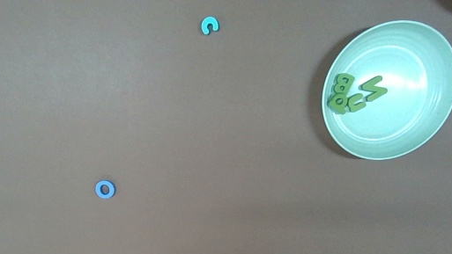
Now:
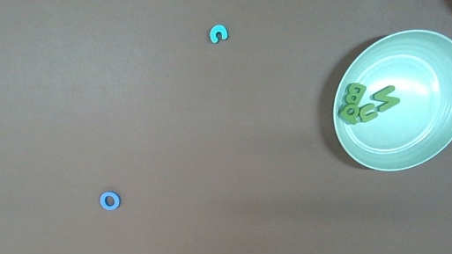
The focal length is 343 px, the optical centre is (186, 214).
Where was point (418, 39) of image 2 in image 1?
[405, 29]
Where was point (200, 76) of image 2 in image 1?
[192, 67]
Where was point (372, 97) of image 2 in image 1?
[360, 88]
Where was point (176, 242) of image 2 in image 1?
[170, 230]
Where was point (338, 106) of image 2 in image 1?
[327, 96]
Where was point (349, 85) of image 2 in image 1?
[337, 75]
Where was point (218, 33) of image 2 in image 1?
[210, 25]
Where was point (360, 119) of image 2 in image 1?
[349, 109]
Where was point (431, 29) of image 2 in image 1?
[417, 20]
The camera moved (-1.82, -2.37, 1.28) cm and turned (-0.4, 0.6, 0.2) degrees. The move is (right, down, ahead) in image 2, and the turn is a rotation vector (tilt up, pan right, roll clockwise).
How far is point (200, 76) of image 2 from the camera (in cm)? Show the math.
Match in image 1: (192, 67)
Lens distortion: small
With the camera's turn undone = (192, 67) rotated by (0.4, -0.6, -0.2) degrees = (188, 64)
Disparity in x = 188 - 200 = -12 px
Pixels from centre = 188 - 186 = 2 px
Depth = (focal length × move right - pixels from centre × move ahead) / disparity = (343 × (-1.82) - 2 × 1.28) / (-12) = (-624.26 - 2.56) / (-12) = -626.82 / (-12) = 52.2 cm
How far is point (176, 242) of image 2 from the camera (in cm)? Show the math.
Match in image 1: (170, 230)
Lens distortion: small
With the camera's turn undone = (170, 230) rotated by (0.4, -0.6, -0.2) degrees = (166, 228)
Disparity in y = 228 - 242 = -14 px
Pixels from centre = 228 - 214 = 14 px
Depth = (focal length × move down - pixels from centre × move ahead) / disparity = (343 × (-2.37) - 14 × 1.28) / (-14) = (-812.91 - 17.92) / (-14) = -830.83 / (-14) = 59.3 cm
